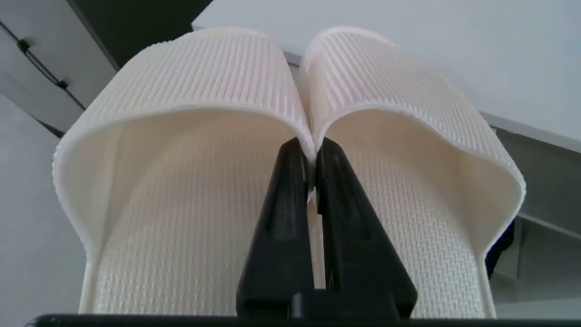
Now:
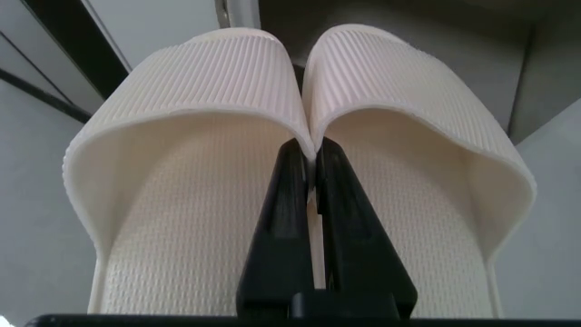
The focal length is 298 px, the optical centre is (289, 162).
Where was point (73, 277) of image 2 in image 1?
out of view
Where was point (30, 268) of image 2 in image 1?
out of view
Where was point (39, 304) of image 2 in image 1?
out of view
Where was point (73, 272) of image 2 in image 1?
out of view
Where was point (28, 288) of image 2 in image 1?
out of view
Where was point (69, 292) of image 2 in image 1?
out of view
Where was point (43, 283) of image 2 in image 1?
out of view
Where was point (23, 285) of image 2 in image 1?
out of view
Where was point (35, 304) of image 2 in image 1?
out of view
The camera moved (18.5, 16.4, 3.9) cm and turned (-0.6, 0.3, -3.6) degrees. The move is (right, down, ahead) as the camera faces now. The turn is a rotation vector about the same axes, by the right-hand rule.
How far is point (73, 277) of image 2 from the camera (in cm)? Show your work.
Match in image 1: out of view, so can't triangulate
Estimated depth ≈ 90.6 cm
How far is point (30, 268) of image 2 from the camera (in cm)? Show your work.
Match in image 1: out of view, so can't triangulate
Estimated depth ≈ 92.8 cm
